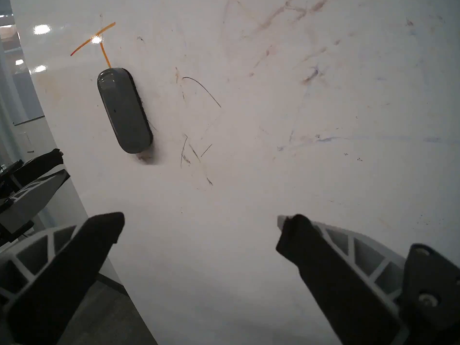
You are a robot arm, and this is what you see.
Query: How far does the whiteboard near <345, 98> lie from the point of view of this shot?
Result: ~20.5 cm
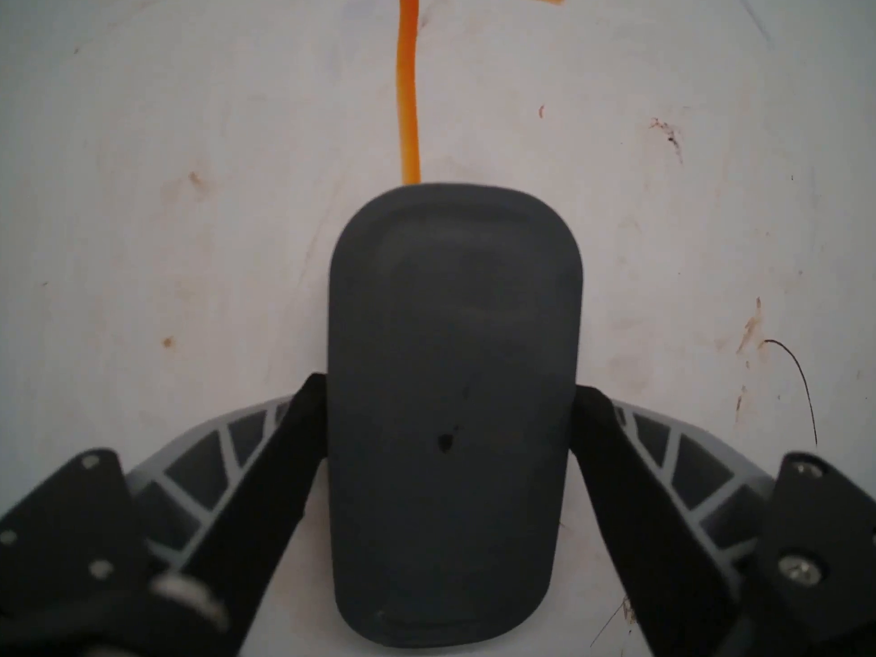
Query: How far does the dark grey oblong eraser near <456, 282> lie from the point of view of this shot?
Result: ~9.0 cm
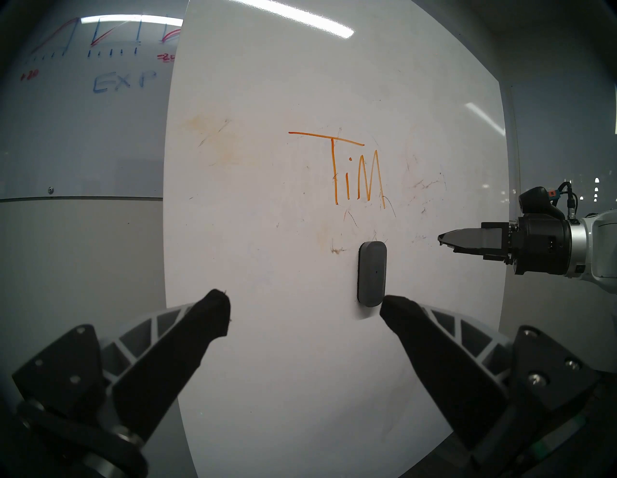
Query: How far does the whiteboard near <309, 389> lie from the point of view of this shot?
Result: ~40.5 cm
